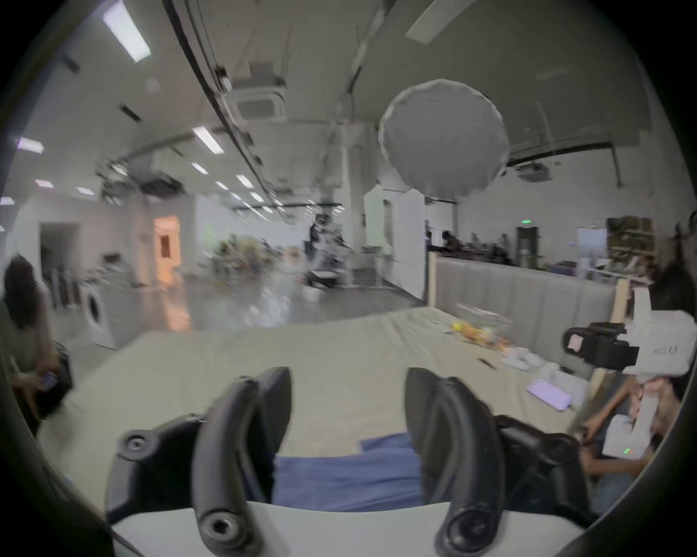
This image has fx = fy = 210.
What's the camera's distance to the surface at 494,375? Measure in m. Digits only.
0.57
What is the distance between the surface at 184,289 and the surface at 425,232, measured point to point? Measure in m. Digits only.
5.89
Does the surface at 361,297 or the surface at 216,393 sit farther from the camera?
surface at 361,297
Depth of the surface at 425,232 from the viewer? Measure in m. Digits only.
2.77
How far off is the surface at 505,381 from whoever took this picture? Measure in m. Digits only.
0.52
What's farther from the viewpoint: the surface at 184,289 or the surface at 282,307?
surface at 184,289
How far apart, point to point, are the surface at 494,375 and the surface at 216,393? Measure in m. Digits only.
0.96
